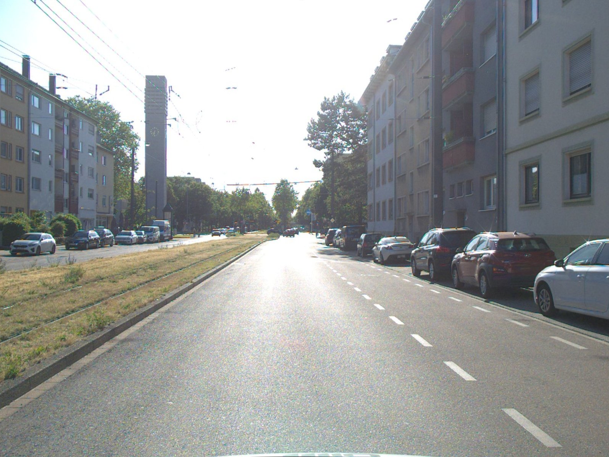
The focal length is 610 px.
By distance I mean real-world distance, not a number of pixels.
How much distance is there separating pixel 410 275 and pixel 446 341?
1523 centimetres

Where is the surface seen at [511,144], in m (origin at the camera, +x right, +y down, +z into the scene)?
(8.34, -3.21, 24.79)

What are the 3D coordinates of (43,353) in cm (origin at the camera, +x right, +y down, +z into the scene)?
(-314, 143, 737)

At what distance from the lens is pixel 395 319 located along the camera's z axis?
459 inches

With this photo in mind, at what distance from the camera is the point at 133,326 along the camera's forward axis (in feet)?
32.4

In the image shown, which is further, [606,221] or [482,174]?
[482,174]

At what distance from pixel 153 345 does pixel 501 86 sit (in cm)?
2103

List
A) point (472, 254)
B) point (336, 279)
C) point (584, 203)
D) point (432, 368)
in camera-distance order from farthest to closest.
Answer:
point (336, 279), point (584, 203), point (472, 254), point (432, 368)

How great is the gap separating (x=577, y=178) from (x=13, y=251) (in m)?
35.2

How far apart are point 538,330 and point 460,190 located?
21.5m

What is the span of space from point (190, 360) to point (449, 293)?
434 inches

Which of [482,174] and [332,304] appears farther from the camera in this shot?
[482,174]

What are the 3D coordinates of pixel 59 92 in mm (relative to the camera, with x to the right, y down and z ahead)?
(-9862, -5221, 24648)

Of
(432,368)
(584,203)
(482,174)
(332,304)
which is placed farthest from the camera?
(482,174)

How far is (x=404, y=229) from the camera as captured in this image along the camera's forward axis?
4718cm

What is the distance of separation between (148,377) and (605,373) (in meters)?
5.25

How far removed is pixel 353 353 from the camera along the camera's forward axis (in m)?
8.30

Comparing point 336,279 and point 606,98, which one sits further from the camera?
point 336,279

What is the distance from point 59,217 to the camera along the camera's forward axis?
70.7 meters

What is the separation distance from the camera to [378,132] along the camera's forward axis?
5902 cm

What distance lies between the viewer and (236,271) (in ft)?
81.5

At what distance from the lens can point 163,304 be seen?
1262cm

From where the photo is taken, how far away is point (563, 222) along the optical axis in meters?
20.3
